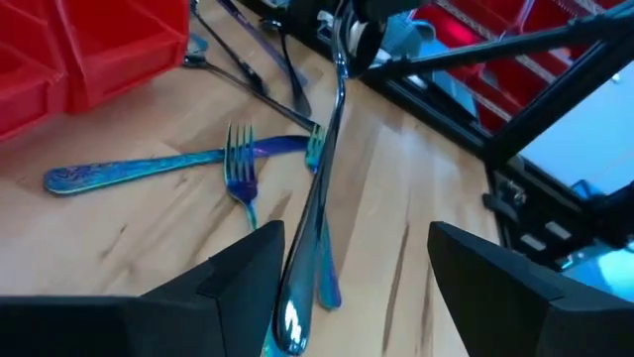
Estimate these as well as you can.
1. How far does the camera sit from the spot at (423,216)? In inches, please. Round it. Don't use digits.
fourteen inches
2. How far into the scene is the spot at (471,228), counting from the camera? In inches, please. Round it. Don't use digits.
fifteen inches
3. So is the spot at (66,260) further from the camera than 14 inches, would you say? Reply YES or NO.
NO
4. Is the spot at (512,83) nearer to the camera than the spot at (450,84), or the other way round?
the spot at (450,84)
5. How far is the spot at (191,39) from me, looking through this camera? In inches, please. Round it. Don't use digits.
thirteen inches
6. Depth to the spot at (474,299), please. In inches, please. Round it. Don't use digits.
three inches
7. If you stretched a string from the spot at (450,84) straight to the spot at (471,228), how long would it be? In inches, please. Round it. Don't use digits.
twelve inches
